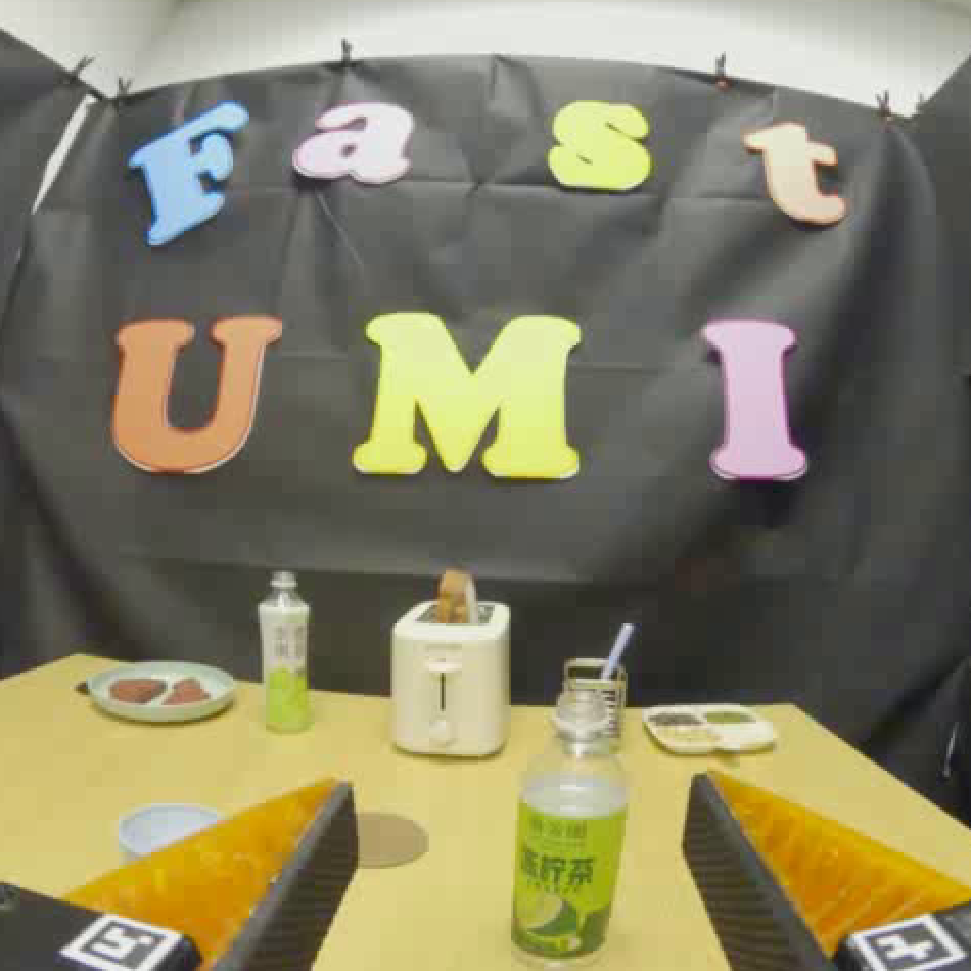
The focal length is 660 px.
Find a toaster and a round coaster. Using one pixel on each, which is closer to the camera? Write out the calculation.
Toaster: at (450, 677), depth ≈ 67.1 cm
Round coaster: at (389, 839), depth ≈ 47.2 cm
Comparison: 47.2 < 67.1
Answer: round coaster
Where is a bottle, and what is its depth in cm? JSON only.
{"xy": [569, 837], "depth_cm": 30.7}
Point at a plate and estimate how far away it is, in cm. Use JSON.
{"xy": [162, 691], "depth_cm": 73.8}
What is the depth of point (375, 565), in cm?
93.8
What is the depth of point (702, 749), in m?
0.679
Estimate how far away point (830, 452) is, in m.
0.945
